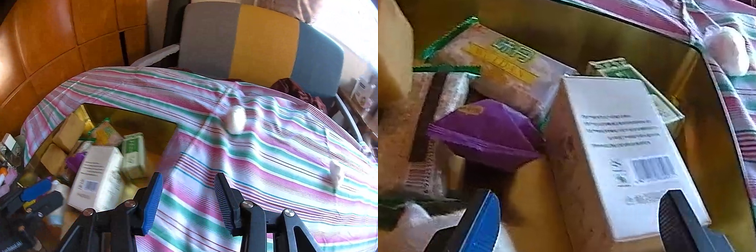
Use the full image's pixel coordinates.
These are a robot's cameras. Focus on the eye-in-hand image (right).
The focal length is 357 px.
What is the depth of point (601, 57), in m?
0.291
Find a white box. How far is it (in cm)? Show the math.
Location: (621, 155)
Edge pixels: (556, 185), (678, 151)
Apparent size = sqrt((678 - 556)**2 + (185 - 151)**2) = 127 px
True size ~ 6.3 cm
Distance from the camera = focal length * true size / apparent size = 357 * 6.3 / 127 = 17.7 cm
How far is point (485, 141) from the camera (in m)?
0.172
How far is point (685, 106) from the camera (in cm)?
27.9
